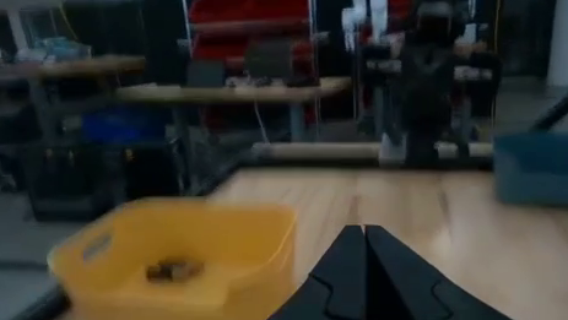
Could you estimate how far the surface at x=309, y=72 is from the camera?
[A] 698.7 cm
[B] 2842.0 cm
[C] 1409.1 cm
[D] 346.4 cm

[D]

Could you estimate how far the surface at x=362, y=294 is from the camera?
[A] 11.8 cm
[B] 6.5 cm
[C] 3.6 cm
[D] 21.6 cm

[B]

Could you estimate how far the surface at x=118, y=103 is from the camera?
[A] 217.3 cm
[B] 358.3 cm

[B]

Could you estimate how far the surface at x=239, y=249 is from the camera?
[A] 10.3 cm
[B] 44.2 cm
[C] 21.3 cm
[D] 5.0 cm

[B]

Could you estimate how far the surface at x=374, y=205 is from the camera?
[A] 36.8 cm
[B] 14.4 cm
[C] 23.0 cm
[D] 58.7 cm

[D]

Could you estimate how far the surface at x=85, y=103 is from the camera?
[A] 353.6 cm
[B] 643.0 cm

[A]

